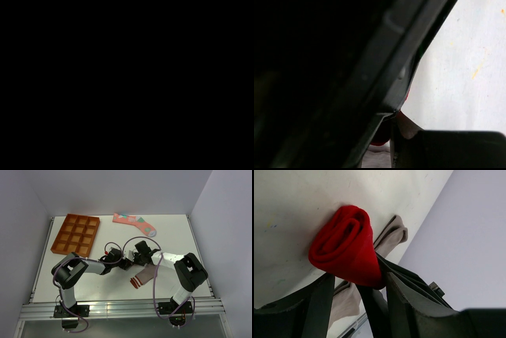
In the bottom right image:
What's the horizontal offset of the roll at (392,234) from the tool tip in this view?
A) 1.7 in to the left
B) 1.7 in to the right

B

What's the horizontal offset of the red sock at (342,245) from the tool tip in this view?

0.4 in to the left

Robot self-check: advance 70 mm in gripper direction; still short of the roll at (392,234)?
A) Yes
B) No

A

